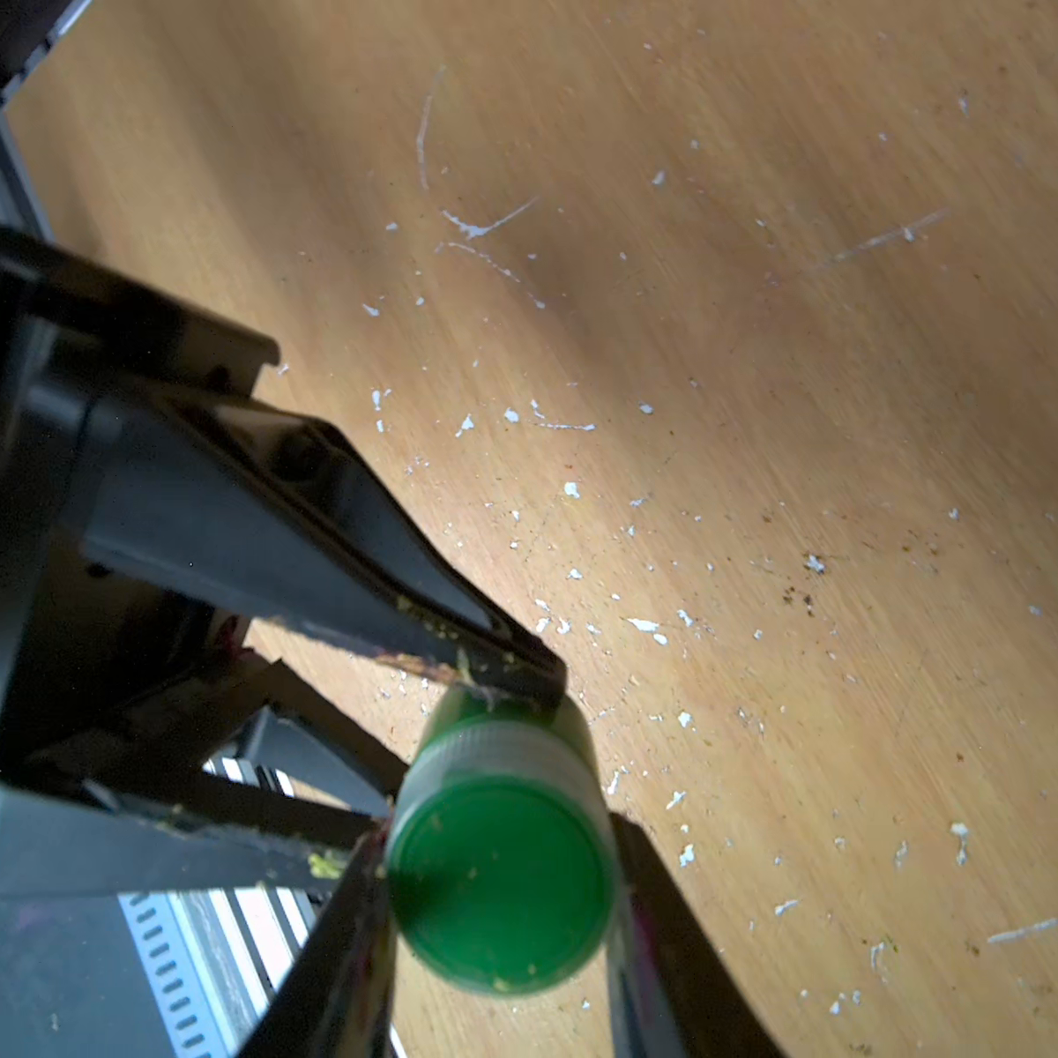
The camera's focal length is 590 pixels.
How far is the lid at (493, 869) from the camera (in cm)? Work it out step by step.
Actual size: about 2.8 cm
Edges: (451, 785), (551, 985)
Apparent size = sqrt((551 - 451)^2 + (985 - 785)^2) = 224 px
Distance = focal length * actual size / apparent size = 590 * 2.8 / 224 = 7.4 cm
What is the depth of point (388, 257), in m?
0.34
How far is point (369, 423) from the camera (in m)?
0.34
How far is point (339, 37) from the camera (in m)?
0.35
